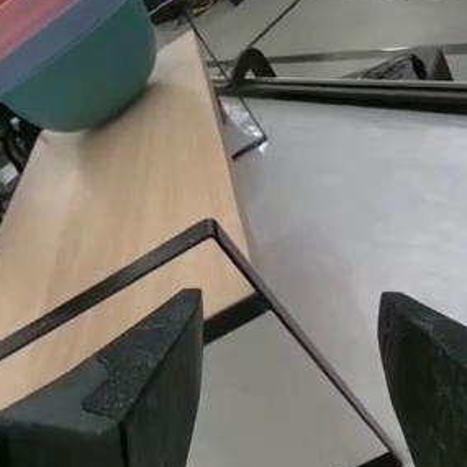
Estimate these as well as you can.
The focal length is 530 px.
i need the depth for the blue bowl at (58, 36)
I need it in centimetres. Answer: Looks like 41.1 centimetres.
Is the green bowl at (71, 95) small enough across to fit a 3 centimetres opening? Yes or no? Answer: No
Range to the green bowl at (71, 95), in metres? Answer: The green bowl at (71, 95) sits about 0.445 metres away.
